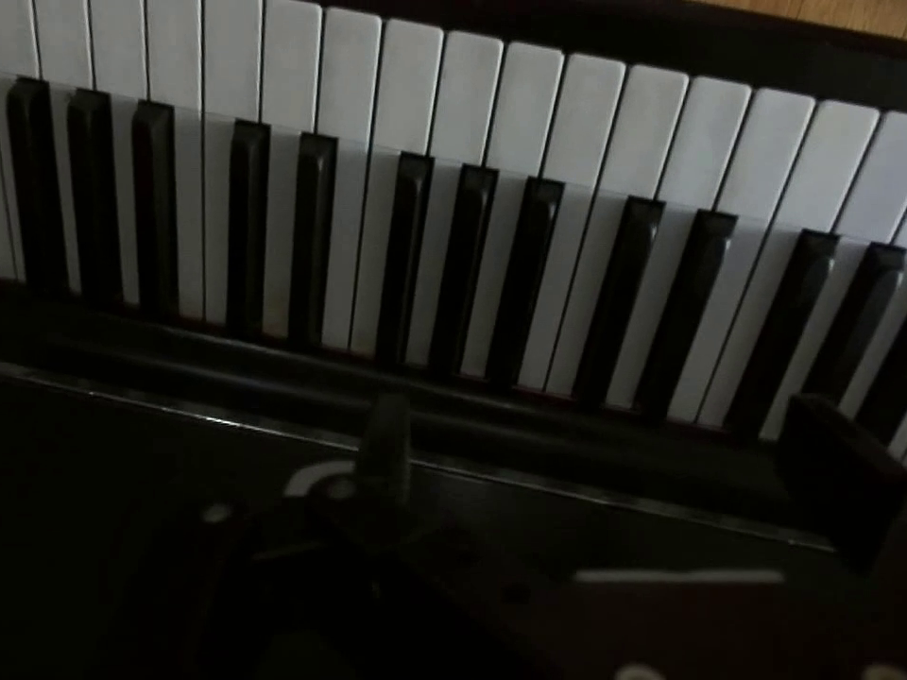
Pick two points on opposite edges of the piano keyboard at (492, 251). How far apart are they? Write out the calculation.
Real size ≈ 14.3 cm
Edge pixels: (468, 377), (532, 44)
Size in the image = √((532 − 468)² + (377 − 44)²) = 339 px
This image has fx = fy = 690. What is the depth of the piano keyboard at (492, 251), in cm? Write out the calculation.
Depth = focal length × real size ÷ size in the image = 690 × 14.3 ÷ 339 = 29.1 cm
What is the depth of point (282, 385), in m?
0.308
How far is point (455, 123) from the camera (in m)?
0.275
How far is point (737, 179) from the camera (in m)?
0.271
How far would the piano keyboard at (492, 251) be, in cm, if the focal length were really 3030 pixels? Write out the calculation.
Depth = focal length × real size ÷ size in the image = 3030 × 14.3 ÷ 339 = 127.8 cm
